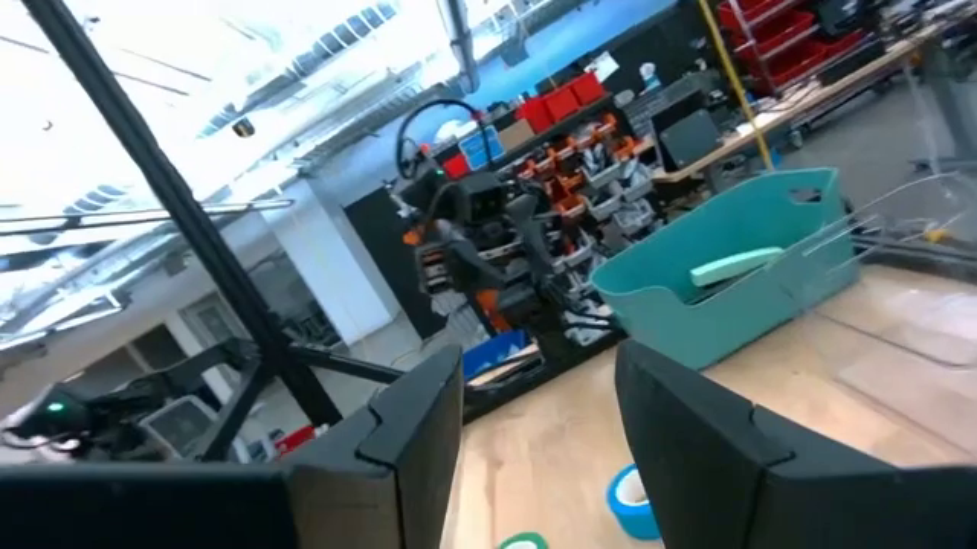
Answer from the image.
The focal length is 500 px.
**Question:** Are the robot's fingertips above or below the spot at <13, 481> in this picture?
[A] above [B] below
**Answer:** [A] above

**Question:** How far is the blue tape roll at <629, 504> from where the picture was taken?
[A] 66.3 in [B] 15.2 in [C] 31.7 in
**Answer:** [B] 15.2 in

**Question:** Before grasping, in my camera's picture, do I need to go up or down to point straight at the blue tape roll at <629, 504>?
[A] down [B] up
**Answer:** [A] down

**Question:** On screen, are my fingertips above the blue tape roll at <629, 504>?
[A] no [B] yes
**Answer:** [B] yes

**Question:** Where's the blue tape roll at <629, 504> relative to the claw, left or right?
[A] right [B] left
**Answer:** [A] right

